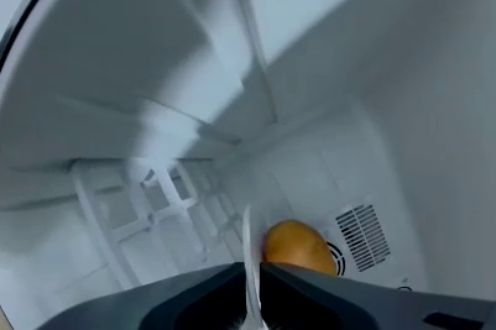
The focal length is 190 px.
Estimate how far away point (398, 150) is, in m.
0.162
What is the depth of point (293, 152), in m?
0.202
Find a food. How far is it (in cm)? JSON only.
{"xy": [292, 242], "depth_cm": 13.8}
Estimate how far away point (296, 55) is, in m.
0.068
